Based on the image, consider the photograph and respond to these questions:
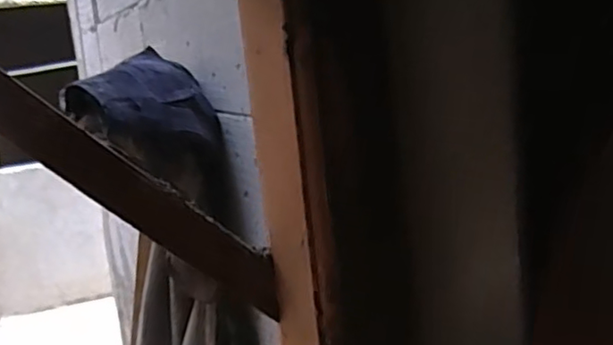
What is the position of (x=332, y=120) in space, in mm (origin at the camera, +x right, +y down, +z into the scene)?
(14, -29, 345)

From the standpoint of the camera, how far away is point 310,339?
0.384 meters

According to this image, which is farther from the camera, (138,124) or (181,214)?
(138,124)

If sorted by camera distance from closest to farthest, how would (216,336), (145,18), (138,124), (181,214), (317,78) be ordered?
(317,78) < (181,214) < (138,124) < (216,336) < (145,18)

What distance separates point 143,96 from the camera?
78.3 cm

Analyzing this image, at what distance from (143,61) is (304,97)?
1.895ft

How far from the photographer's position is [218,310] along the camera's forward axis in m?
0.855

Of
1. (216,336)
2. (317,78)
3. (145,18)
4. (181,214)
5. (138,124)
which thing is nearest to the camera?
(317,78)

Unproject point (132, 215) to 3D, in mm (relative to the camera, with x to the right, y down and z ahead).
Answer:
(-107, 27, 378)

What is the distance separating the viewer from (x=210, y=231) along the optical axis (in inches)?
15.81

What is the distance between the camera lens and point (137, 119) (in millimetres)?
744

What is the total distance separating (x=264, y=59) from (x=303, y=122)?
0.173 feet

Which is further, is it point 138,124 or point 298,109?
point 138,124

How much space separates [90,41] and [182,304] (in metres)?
1.195

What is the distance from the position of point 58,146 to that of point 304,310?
0.579 feet

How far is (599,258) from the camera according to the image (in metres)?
0.504

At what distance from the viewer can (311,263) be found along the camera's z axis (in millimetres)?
364

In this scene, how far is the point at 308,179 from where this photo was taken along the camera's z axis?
0.352 meters

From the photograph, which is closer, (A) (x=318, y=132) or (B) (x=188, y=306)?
(A) (x=318, y=132)

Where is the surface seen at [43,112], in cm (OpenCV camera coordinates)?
(-15.1, -3.4, 34.2)

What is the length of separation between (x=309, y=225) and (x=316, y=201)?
1.5cm

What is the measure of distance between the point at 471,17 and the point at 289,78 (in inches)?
4.14

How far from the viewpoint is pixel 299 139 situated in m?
0.348
